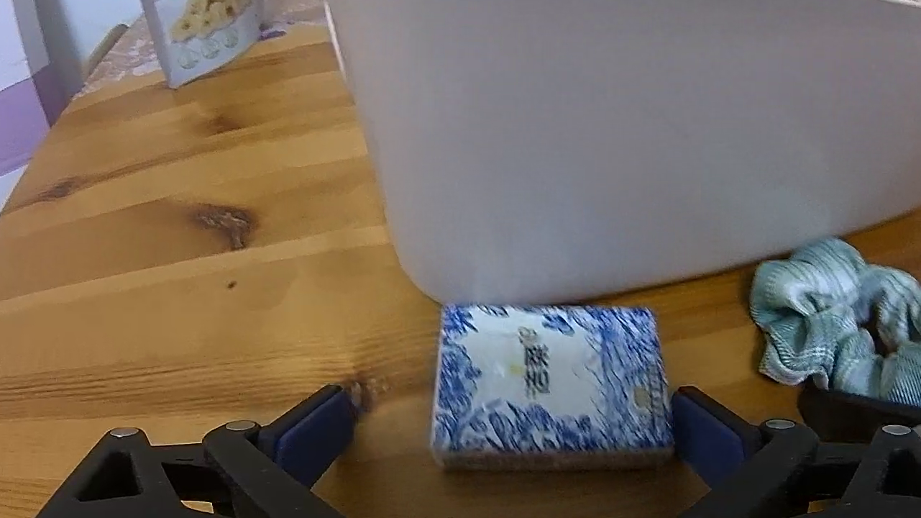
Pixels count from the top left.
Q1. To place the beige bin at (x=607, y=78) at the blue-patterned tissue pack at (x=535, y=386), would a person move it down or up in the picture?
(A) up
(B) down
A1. (B)

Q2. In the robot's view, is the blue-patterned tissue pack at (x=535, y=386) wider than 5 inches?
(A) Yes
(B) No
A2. (B)

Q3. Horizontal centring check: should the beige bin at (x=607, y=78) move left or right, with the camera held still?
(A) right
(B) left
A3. (B)

